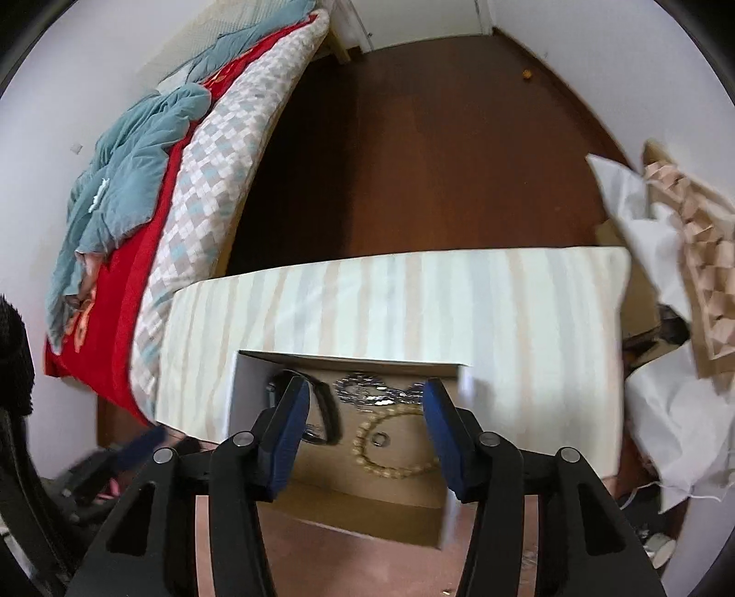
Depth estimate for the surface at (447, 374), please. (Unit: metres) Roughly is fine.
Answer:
0.19 m.
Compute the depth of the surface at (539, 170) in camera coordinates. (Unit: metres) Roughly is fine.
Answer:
0.69 m.
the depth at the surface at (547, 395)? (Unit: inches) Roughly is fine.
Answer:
7 in.
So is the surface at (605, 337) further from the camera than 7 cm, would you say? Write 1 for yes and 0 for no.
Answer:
1
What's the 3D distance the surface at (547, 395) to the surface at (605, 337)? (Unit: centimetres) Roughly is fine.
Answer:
7 cm.
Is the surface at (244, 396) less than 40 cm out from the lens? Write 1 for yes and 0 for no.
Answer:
1
